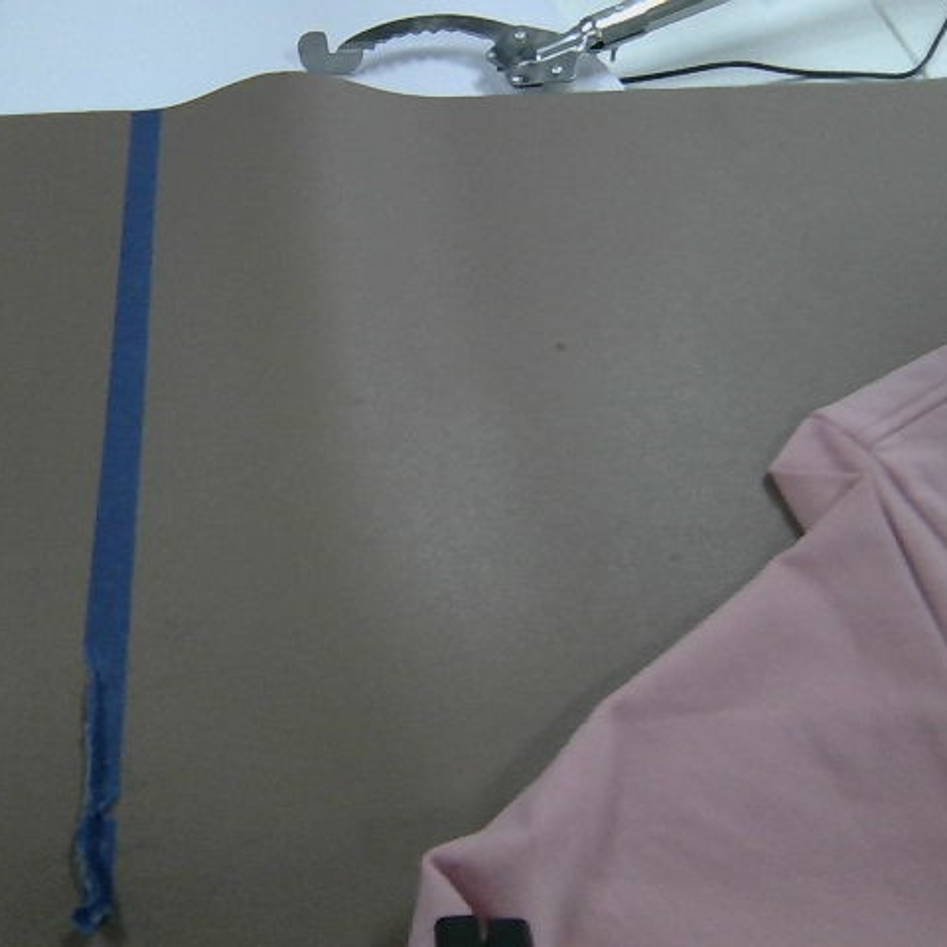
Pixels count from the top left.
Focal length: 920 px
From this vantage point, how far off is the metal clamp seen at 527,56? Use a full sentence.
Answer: The camera is separated from the metal clamp seen at 527,56 by 47.7 cm.
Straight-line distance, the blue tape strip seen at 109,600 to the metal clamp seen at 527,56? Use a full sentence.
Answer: Going straight from the blue tape strip seen at 109,600 to the metal clamp seen at 527,56 covers 38.4 cm.
